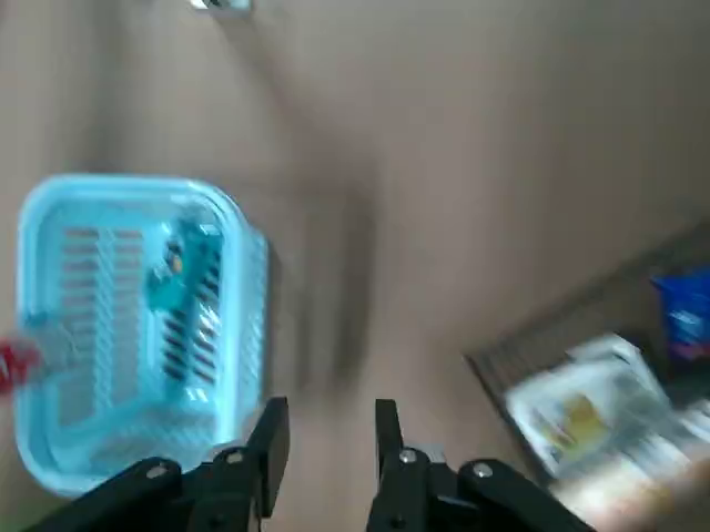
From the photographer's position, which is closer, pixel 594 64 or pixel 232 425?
pixel 232 425

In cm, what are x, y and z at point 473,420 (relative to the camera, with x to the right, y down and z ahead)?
(15.2, 19.9, 55.8)

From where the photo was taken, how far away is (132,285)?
1.979ft

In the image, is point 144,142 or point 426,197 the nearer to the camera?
point 426,197

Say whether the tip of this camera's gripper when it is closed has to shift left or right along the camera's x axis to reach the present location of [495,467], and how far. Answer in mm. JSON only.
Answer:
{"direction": "right", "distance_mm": 41}

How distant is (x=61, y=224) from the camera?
0.485m

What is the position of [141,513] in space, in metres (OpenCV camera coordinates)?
(-0.047, 0.054, 0.094)

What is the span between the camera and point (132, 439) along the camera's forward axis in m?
0.535

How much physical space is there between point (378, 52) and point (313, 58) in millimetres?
86

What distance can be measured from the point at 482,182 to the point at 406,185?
95mm

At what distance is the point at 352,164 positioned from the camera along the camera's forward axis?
561 millimetres

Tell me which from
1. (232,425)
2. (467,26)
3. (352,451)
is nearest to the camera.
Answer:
(232,425)

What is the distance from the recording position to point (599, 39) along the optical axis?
1.688 ft

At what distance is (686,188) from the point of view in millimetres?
510

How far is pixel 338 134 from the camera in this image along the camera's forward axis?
56.1cm

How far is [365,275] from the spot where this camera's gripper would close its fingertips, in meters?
0.414

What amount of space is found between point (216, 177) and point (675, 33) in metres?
0.592

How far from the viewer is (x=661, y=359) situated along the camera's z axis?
1.705 feet

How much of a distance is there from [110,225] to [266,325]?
239mm

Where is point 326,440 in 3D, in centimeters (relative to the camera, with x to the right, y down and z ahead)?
(-4.1, 23.6, 58.6)

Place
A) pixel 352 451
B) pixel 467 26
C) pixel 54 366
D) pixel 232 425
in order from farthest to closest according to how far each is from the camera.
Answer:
pixel 352 451
pixel 467 26
pixel 54 366
pixel 232 425

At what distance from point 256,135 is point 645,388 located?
56.1 cm

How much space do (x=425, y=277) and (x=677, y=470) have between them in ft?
1.021

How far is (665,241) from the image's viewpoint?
0.516 m

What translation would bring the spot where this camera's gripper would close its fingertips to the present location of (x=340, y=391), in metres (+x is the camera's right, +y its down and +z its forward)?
(-0.014, 0.113, 0.424)

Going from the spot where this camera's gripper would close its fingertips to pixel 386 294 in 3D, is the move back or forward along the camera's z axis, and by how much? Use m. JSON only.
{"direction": "forward", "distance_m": 0.409}
